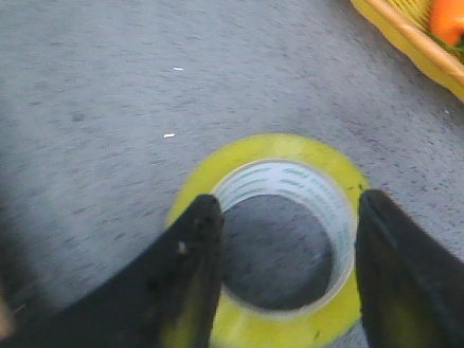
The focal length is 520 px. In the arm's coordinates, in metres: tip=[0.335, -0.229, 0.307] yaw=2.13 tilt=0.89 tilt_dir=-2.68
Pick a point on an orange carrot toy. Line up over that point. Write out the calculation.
Orange carrot toy: pixel (461, 10)
Where the gripper would land: (236, 334)
Offset right in the picture ≈ 0.142 m
Offset up in the picture ≈ 0.216 m
Picture right, in the arm's axes = (cos(yaw), sin(yaw)) = (cos(2.13), sin(2.13)) = (-0.531, 0.848)
Picture up, in the arm's axes = (-sin(yaw), cos(yaw)) = (-0.848, -0.531)
Move = offset right × picture right + offset up × picture up = 0.142 × (-0.531, 0.848) + 0.216 × (-0.848, -0.531) = (-0.259, 0.006) m
Target = tip + move = (0.335, -0.229) + (-0.259, 0.006) = (0.076, -0.223) m
Distance to move = √((-0.259)² + 0.006²) = 0.259 m
Lined up before moving (within 0.02 m)? 0.259 ≥ 0.02, so no
